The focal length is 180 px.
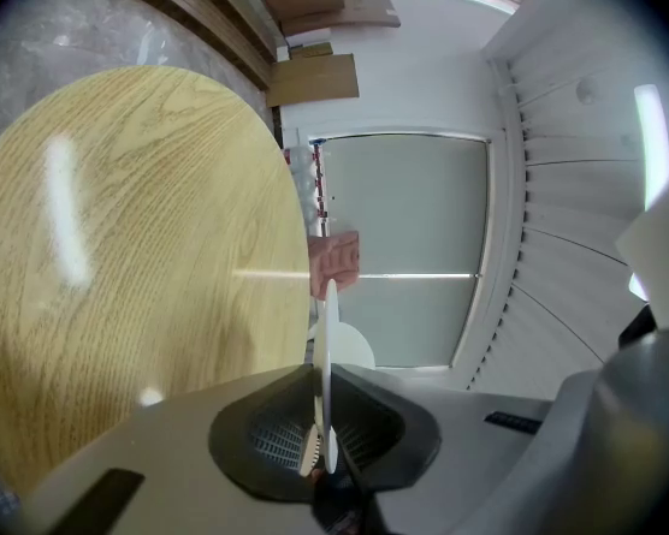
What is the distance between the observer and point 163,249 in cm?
9.6

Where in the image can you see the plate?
(327, 319)

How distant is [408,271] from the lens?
2.203 m

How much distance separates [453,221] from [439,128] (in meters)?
1.054

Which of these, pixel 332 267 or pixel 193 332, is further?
pixel 332 267

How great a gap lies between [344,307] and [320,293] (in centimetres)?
75.8

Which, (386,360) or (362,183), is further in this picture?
(386,360)

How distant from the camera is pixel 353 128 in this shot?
1.632 m

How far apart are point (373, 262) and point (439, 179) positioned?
4.081 ft

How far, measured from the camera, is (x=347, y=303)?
2.396m

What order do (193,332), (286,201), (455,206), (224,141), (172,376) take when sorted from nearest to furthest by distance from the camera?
(172,376) → (193,332) → (224,141) → (286,201) → (455,206)

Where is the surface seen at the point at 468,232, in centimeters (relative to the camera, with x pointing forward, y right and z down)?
(198.2, 165.0, -44.0)

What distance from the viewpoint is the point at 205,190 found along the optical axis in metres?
0.135

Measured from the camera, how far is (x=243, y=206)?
0.649 ft

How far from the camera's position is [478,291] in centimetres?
212.8

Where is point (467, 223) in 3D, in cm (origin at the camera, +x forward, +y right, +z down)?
(195.0, 161.3, -55.0)

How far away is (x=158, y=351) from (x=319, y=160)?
2.095m

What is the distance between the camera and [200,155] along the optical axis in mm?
123
